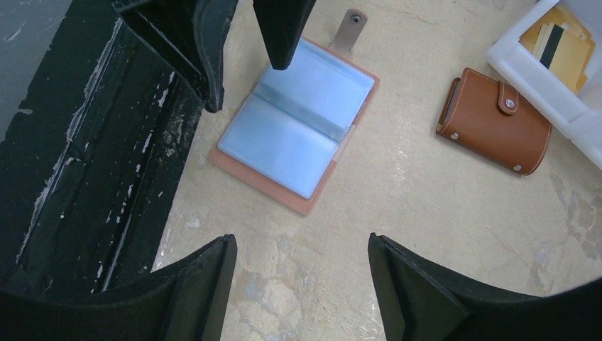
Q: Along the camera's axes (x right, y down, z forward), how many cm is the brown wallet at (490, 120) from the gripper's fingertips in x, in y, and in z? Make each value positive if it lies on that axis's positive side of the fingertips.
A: (18.5, -8.9, 15.8)
